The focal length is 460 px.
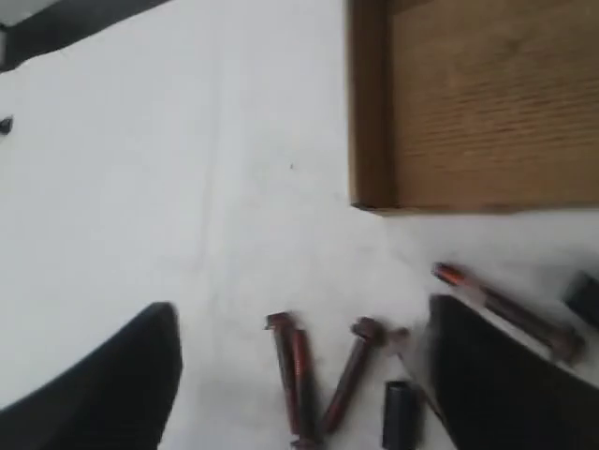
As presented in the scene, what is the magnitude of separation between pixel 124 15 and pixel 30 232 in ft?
0.697

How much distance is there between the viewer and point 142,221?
359 mm

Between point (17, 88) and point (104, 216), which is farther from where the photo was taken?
point (17, 88)

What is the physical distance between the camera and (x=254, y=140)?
1.095 ft

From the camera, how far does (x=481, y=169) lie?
0.263m

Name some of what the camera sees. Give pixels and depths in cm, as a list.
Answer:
- bolts (289, 375): 28.2 cm

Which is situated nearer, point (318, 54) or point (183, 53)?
point (318, 54)

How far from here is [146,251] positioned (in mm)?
351

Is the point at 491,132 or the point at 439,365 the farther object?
the point at 491,132

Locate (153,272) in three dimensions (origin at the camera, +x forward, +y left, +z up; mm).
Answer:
(344, 109, -50)

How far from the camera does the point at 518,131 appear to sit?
0.261 meters

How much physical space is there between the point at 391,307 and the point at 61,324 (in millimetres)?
267

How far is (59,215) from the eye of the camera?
1.307 feet

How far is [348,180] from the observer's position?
29.7cm

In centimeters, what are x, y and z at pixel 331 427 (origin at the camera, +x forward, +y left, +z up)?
(26.4, -1.8, -12.7)

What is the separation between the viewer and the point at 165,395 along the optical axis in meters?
0.100

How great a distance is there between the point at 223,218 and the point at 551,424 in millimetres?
279

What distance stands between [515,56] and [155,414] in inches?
10.59
